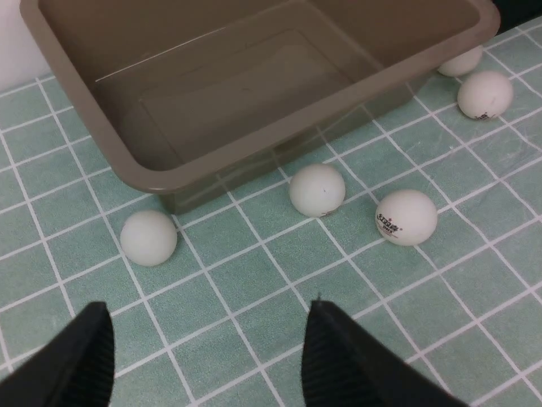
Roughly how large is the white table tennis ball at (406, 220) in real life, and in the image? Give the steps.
Physical span ~ 3.9 cm
Endpoints: (406, 189), (406, 245)
Span in pixels = 245 - 189 = 56 px
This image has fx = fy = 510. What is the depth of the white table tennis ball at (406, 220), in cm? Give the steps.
Distance from the camera = focal length * physical span / span in pixels = 510 * 3.9 / 56 = 35.5 cm
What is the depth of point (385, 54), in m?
0.454
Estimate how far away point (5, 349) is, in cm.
33.5
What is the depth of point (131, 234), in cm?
34.6
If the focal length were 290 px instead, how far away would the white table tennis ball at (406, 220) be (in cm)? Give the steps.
Distance from the camera = focal length * physical span / span in pixels = 290 * 3.9 / 56 = 20.2 cm
